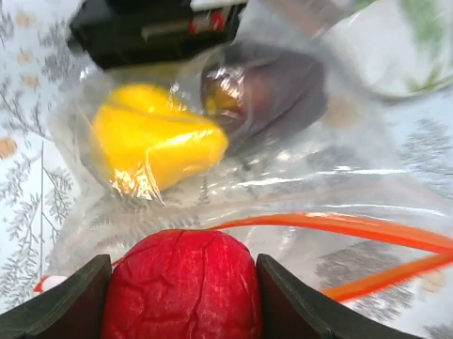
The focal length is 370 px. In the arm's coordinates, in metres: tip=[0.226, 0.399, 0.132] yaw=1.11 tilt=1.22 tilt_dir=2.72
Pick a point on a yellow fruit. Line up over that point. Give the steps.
Yellow fruit: pixel (151, 144)
Spot straight below the gripper: (184, 263)
Offset right in the image ≈ -0.028 m
Offset up in the image ≈ 0.089 m
Image right, in the arm's axes = (cos(yaw), sin(yaw)) = (cos(1.11), sin(1.11)) = (0.445, 0.896)
Image up, in the arm's axes = (-sin(yaw), cos(yaw)) = (-0.896, 0.445)
Move = offset right × image right + offset up × image up = -0.028 × (0.445, 0.896) + 0.089 × (-0.896, 0.445) = (-0.092, 0.015) m
Goal = tip + move = (0.226, 0.399) + (-0.092, 0.015) = (0.134, 0.414) m
Distance to move = √((-0.092)² + 0.015²) = 0.093 m
Lined up before moving (within 0.02 m)? 0.093 ≥ 0.02, so no
